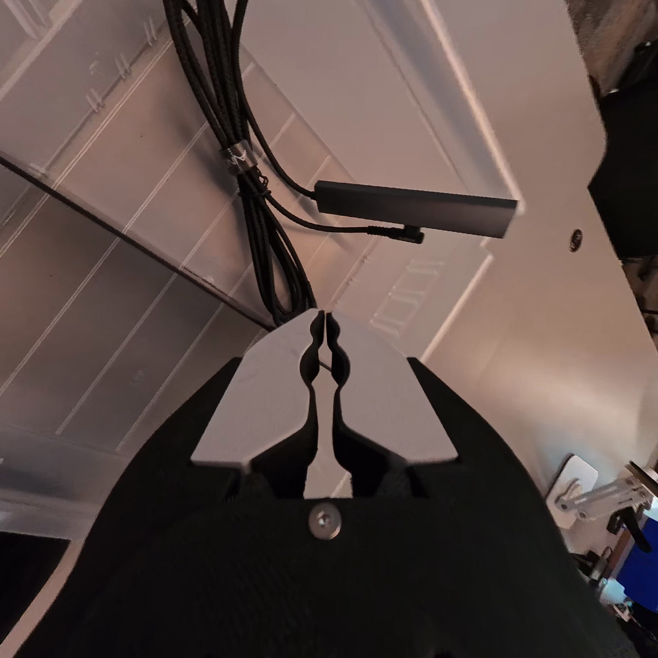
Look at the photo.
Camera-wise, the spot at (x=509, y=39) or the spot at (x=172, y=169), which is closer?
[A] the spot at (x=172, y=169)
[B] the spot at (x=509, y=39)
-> A
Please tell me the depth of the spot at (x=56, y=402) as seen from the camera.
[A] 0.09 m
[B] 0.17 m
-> B
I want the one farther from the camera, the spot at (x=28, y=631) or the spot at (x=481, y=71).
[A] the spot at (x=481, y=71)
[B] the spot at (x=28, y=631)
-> A
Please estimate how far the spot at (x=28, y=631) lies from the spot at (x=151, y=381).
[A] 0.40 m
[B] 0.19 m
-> B
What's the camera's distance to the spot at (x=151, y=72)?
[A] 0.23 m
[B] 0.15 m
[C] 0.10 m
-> B
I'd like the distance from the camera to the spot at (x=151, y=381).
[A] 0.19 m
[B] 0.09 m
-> A
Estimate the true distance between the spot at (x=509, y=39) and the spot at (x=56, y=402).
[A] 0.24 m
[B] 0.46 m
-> B
